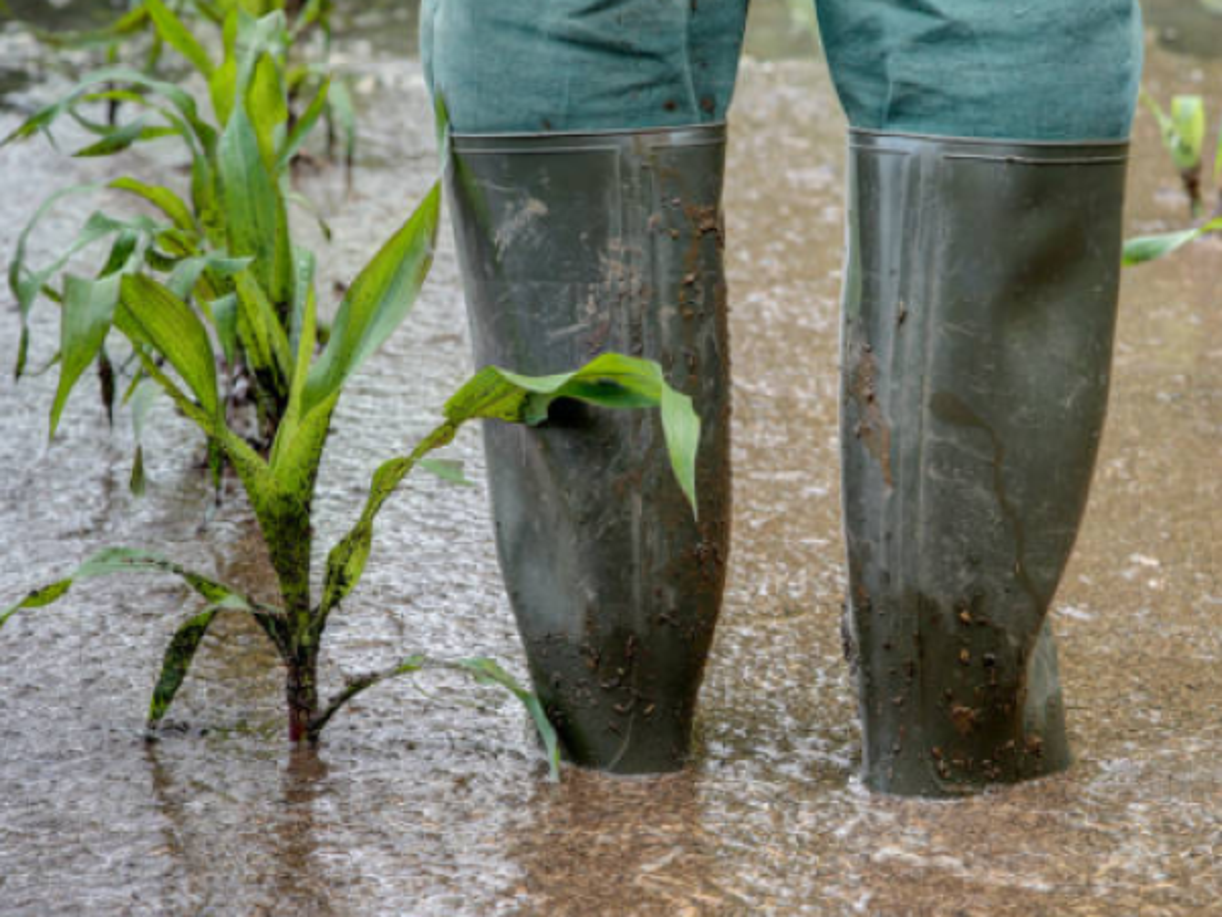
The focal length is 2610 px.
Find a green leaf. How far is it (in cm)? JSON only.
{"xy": [524, 408], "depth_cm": 127.2}
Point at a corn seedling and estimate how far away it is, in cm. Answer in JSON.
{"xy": [1184, 141], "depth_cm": 237.0}
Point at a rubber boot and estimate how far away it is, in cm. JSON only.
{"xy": [970, 443], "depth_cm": 125.2}
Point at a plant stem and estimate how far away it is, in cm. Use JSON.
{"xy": [302, 695], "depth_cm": 134.8}
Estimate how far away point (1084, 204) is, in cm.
122.6
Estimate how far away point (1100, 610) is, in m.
1.537
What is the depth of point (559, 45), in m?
1.242
